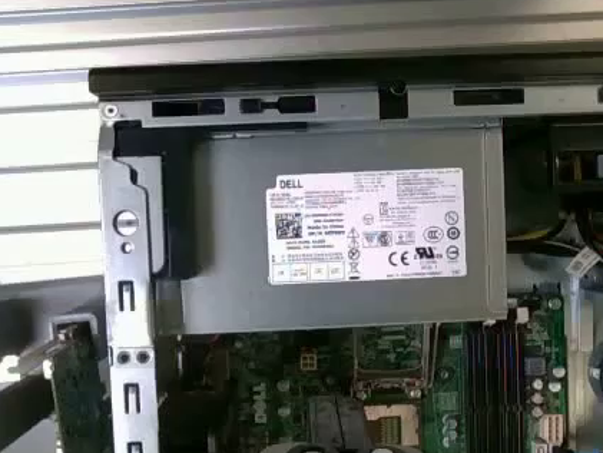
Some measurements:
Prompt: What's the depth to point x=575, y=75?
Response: Maybe 21.5 cm.

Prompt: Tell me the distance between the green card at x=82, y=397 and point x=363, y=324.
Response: About 18.9 cm, straight-line.

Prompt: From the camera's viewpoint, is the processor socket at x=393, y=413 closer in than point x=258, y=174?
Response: No

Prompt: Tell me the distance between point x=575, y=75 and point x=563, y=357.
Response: 22.1 cm or so.

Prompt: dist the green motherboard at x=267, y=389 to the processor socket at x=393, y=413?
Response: approx 8.4 cm

